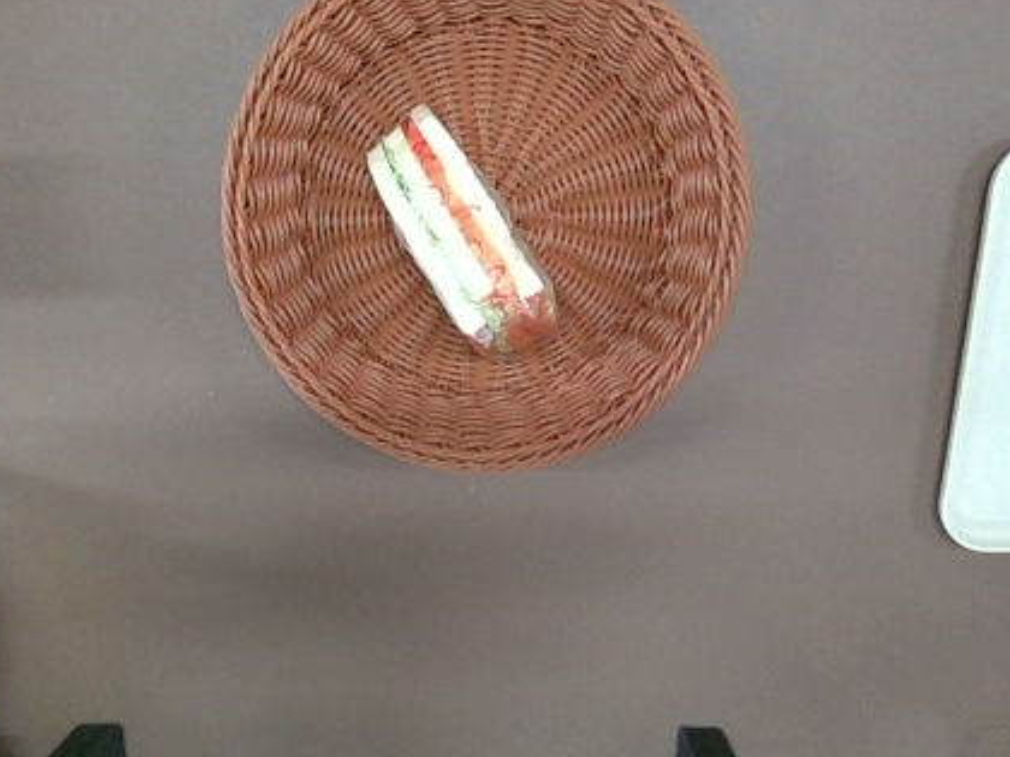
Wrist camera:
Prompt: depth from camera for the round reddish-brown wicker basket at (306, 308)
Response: ~56.5 cm

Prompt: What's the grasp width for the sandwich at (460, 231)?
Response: ~5.2 cm

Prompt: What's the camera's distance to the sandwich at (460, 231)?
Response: ~48.0 cm

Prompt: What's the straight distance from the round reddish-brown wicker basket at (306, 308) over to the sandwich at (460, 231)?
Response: ~13.0 cm

